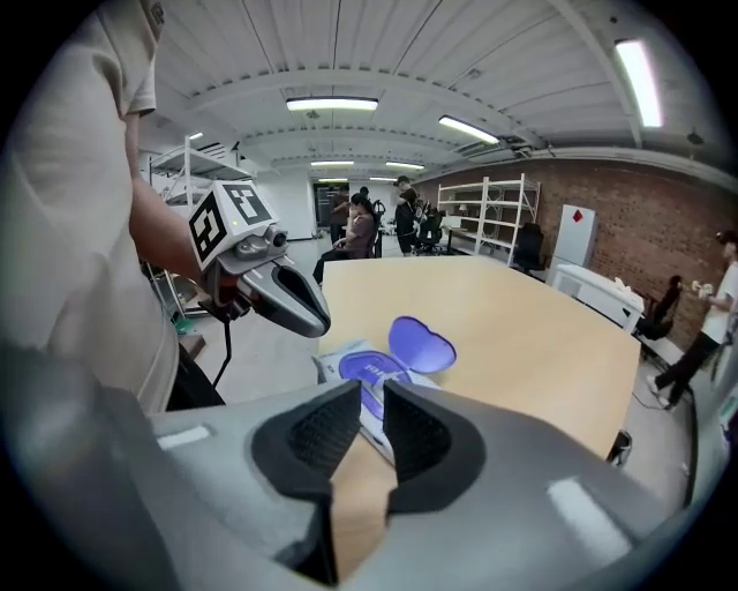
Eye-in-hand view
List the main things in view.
Table, pack with open lid, grippers, people, shelves, ceiling lights, white cabinet
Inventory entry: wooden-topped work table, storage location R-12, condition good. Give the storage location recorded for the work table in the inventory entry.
The storage location recorded for the work table is R-12.
distance point (471,143) and the pack seen at (366,371)
Approx. 5.06 m
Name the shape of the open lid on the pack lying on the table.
Rounded, like a heart
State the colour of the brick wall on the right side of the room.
The brick wall is reddish brown.
